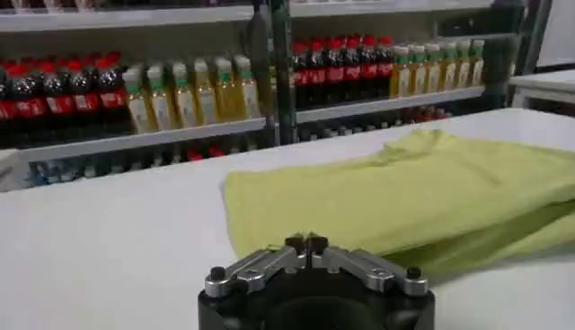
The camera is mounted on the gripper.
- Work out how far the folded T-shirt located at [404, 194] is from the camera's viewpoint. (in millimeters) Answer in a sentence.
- I'd estimate 391 mm.
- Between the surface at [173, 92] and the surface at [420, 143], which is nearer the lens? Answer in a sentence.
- The surface at [420, 143] is in front.
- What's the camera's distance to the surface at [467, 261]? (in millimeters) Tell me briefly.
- Estimated at 270 mm.
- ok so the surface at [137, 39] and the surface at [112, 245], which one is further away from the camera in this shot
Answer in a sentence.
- I think the surface at [137, 39].
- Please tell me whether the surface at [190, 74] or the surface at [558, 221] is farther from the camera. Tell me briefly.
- Farther: the surface at [190, 74]
